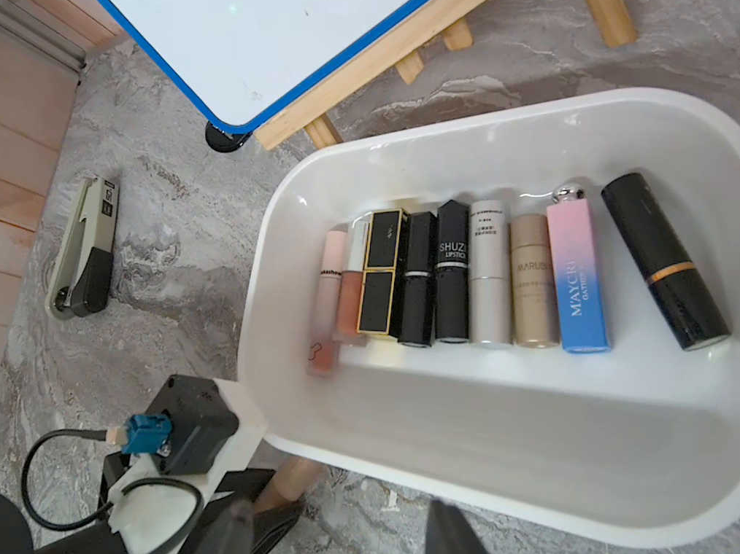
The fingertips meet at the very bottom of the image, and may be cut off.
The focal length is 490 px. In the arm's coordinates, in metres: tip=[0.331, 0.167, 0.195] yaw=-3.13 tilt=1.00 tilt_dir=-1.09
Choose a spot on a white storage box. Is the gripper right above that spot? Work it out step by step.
White storage box: pixel (627, 447)
Spot straight below the gripper: (540, 506)
Offset right in the picture ≈ 0.026 m
Offset up in the picture ≈ 0.021 m
Picture right, in the arm's axes = (cos(yaw), sin(yaw)) = (cos(-3.13), sin(-3.13)) = (-1.000, -0.012)
Picture up, in the arm's axes = (-sin(yaw), cos(yaw)) = (0.012, -1.000)
Move = offset right * picture right + offset up * picture up = 0.026 * (-1.000, -0.012) + 0.021 * (0.012, -1.000) = (-0.026, -0.021) m
Goal = tip + move = (0.331, 0.167) + (-0.026, -0.021) = (0.305, 0.146) m
Distance to move = sqrt((-0.026)^2 + (-0.021)^2) = 0.033 m
Lined up (within 0.02 m)? 0.033 >= 0.02, so no
